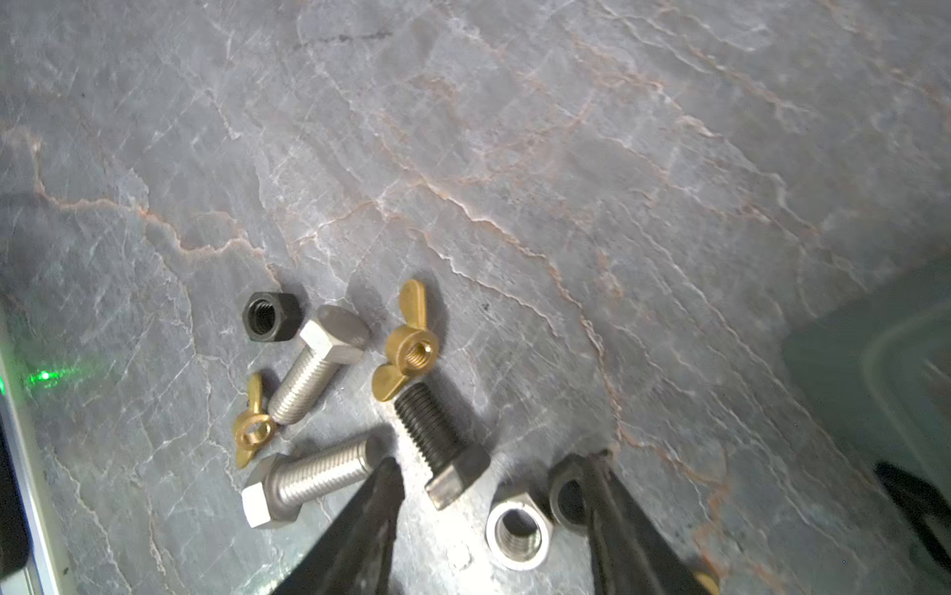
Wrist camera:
If someone wants to set a spoon beside the silver bolt at pixel (335, 333) on the side opposite the gripper, which side, right or left, in the camera's view should they use? left
Compared with the spot now at the image centre, does the black nut at pixel (272, 315) slip out of the picture later or earlier when the camera turns left? later
